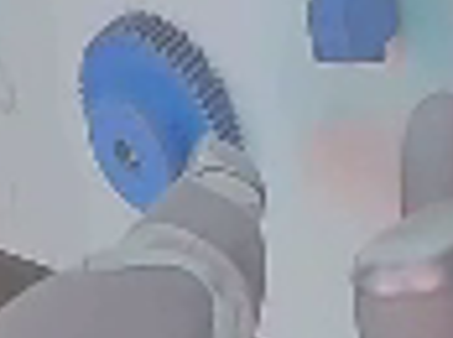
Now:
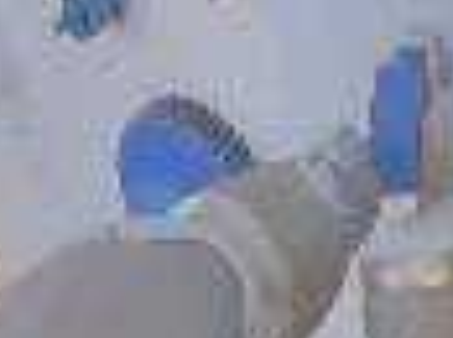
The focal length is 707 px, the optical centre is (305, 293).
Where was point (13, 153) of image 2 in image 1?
out of view
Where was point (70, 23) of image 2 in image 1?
out of view
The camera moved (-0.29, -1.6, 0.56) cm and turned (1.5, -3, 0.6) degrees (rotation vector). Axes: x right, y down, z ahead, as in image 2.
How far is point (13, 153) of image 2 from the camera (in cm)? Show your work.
In image 1: out of view, so can't triangulate
Depth: about 28.6 cm
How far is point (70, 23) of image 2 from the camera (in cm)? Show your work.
In image 1: out of view, so can't triangulate
Depth: about 18.6 cm
